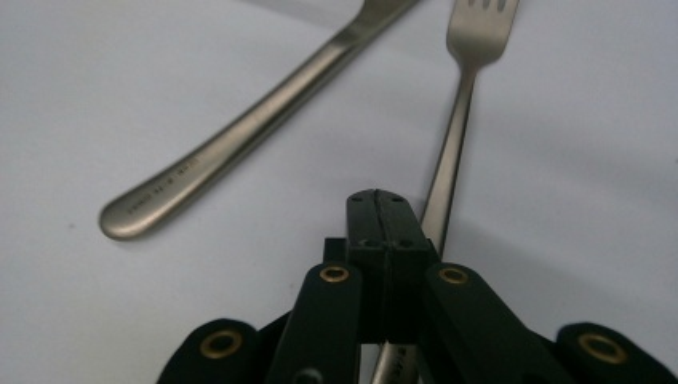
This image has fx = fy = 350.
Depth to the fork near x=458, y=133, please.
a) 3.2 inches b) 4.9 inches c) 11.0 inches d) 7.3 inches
b
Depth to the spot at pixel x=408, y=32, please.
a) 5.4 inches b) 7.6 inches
a
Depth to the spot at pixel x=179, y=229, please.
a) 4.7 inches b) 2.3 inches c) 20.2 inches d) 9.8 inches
a
